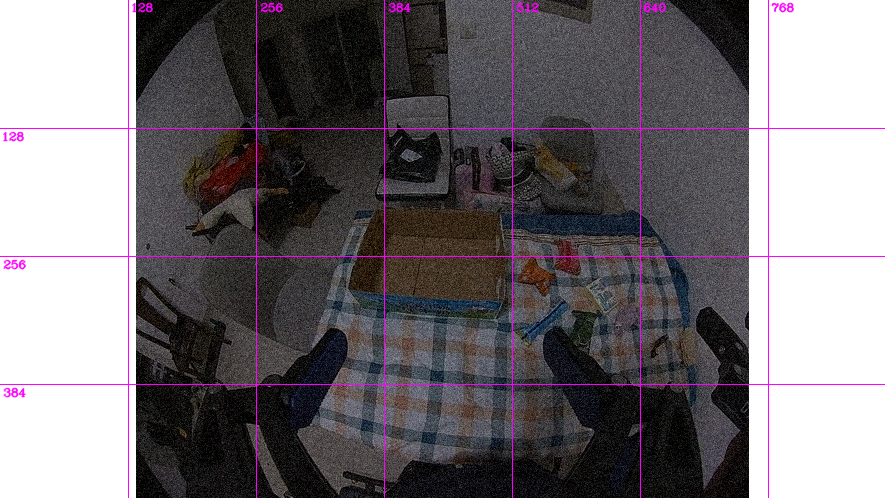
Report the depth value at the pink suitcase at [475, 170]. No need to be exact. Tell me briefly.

Close to 51 inches.

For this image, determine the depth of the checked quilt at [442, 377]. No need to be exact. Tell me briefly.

It's 18 inches away.

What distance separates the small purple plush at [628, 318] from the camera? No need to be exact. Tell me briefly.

The depth is 19 inches.

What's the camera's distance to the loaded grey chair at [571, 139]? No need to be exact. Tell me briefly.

Estimated at 48 inches.

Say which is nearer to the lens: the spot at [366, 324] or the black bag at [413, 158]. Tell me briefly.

That would be the spot at [366, 324].

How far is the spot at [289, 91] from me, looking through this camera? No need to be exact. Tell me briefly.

Approximately 119 inches.

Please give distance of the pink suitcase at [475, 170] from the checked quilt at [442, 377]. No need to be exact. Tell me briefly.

Just about 44 inches.

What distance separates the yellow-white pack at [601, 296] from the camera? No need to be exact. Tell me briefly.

The depth is 20 inches.

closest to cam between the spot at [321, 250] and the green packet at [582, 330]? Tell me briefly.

Closer: the green packet at [582, 330]

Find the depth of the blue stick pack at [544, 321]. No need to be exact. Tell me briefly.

Close to 20 inches.

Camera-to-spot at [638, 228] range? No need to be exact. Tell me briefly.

Around 25 inches.

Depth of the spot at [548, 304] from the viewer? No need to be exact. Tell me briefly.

Its depth is about 22 inches.

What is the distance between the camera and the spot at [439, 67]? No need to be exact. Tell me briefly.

Approximately 77 inches.

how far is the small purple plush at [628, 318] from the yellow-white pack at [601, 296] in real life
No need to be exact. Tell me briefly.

5 inches or so.

